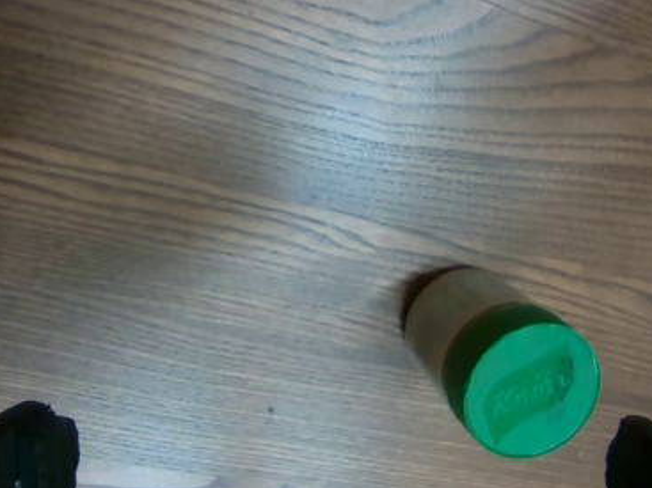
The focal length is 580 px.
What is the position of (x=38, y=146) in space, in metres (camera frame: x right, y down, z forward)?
(-0.134, -0.046, 0.271)

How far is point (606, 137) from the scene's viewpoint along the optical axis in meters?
0.318

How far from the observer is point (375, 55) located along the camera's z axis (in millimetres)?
286

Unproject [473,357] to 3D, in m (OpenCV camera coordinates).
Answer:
(0.063, 0.049, 0.247)

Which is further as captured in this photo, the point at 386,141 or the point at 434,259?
the point at 434,259

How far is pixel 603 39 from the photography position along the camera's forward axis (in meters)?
0.304

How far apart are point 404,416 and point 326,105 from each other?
0.604ft

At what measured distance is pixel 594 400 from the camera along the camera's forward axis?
0.256 meters

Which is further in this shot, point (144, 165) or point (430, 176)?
point (430, 176)

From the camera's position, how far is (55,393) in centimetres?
30.1

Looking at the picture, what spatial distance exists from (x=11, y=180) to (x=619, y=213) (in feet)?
1.063

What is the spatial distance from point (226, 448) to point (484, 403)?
0.153m

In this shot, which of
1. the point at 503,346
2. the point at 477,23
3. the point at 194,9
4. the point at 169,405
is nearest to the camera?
the point at 503,346

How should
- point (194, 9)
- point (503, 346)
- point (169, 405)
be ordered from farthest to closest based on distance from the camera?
point (169, 405) → point (194, 9) → point (503, 346)

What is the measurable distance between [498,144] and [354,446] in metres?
0.191

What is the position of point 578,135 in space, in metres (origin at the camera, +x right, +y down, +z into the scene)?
(0.140, -0.060, 0.315)

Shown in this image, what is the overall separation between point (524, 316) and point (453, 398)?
0.048 metres

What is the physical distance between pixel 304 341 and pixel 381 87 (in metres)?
0.141

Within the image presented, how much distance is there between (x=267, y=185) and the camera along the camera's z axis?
29.3 centimetres

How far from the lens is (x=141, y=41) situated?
26.7 centimetres

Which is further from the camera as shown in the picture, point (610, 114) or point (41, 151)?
point (610, 114)

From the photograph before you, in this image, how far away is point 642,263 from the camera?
0.342m

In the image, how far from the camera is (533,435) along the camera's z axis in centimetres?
25.5
